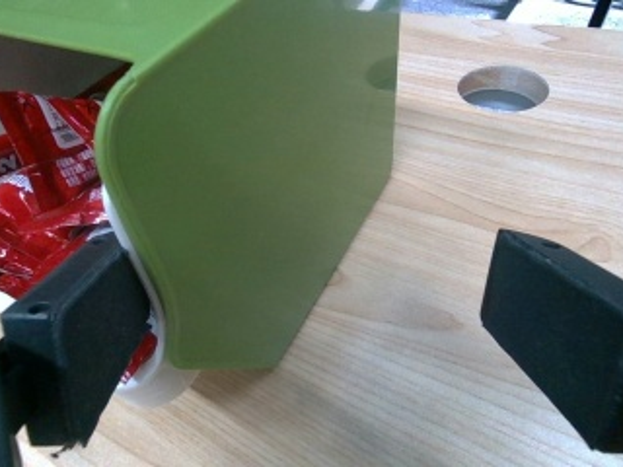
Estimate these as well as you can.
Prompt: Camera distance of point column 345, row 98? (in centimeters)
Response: The depth is 14.3 cm.

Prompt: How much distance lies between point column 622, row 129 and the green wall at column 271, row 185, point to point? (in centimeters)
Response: Somewhere around 21.2 cm.

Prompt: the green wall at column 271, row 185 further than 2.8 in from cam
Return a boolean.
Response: true

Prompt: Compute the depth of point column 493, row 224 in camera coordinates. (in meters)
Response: 0.202 m from the camera.

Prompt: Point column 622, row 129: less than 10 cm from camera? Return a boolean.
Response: false

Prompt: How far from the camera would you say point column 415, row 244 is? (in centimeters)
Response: It's about 20.0 cm away.

